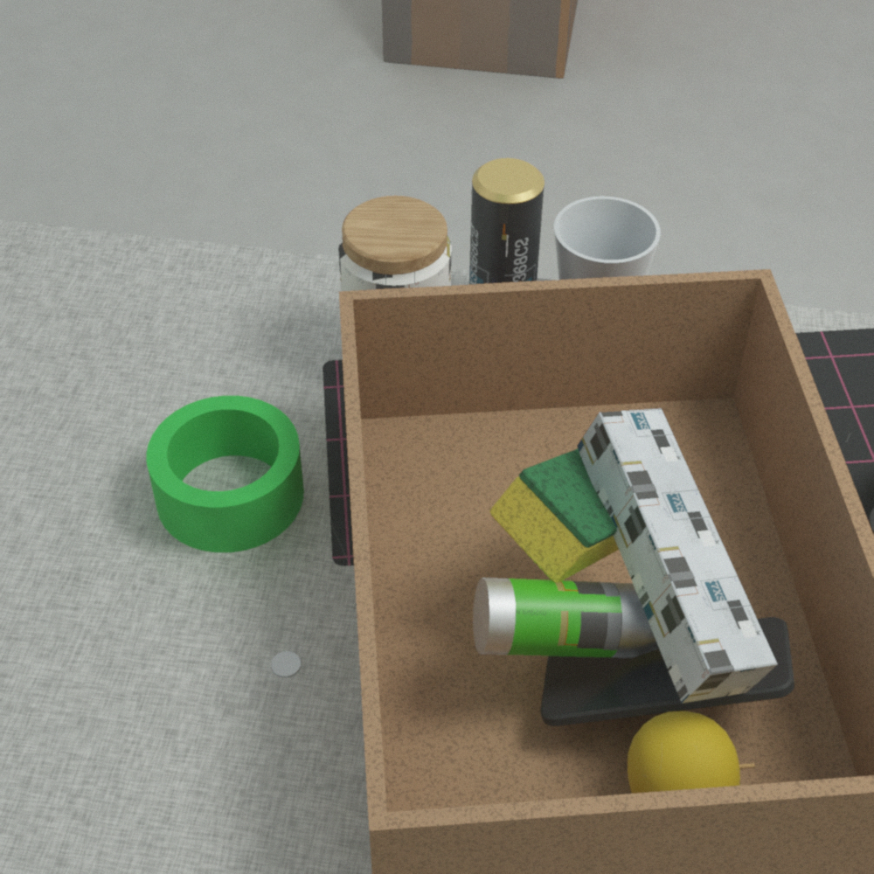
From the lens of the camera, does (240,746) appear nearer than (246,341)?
Yes

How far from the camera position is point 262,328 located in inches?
43.29

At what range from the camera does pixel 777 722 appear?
2.795ft

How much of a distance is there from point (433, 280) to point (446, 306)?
34 mm

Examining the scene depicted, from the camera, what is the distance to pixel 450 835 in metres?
0.685

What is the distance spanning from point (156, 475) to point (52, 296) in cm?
27.1

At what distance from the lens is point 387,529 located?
0.955 metres

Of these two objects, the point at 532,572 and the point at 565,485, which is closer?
the point at 565,485

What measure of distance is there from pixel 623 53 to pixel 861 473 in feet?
6.031

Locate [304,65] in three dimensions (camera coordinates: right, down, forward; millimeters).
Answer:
(-251, -703, 2634)

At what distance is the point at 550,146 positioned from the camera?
245.9 cm

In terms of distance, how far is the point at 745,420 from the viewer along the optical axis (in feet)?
3.339

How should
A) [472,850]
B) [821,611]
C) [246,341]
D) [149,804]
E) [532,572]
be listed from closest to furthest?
[472,850], [149,804], [821,611], [532,572], [246,341]

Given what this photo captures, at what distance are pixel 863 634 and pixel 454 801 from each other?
257mm

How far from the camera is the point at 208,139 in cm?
246.8

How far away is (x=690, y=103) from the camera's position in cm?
255.4

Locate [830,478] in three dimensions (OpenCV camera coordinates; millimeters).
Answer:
(239, 25, 842)

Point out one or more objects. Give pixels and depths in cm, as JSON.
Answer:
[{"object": "box", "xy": [675, 557], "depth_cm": 78.2}]
